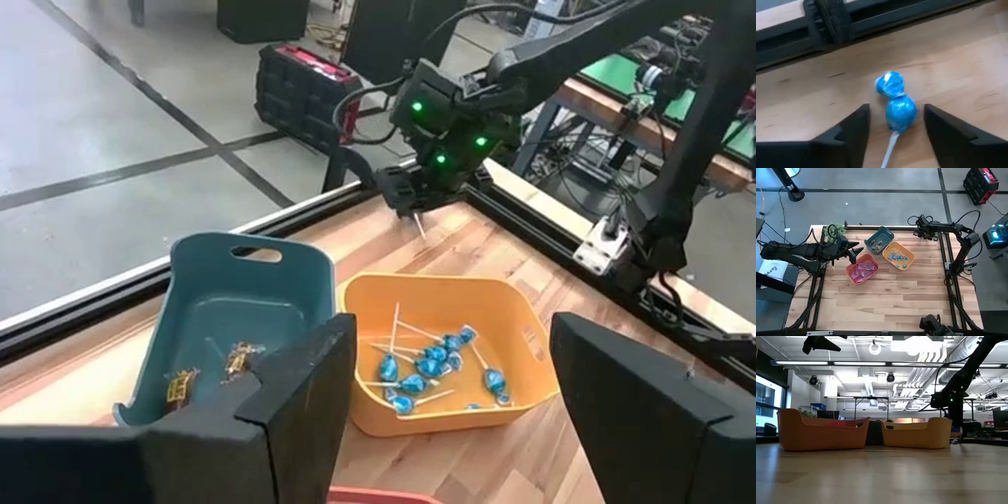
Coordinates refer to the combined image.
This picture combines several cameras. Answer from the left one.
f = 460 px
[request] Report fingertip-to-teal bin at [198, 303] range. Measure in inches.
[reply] 16.0
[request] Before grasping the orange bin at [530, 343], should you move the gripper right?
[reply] Yes.
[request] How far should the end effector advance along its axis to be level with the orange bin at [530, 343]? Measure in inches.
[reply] 12.4
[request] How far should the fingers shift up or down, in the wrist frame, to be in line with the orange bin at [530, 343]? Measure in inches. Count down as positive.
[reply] +7.5
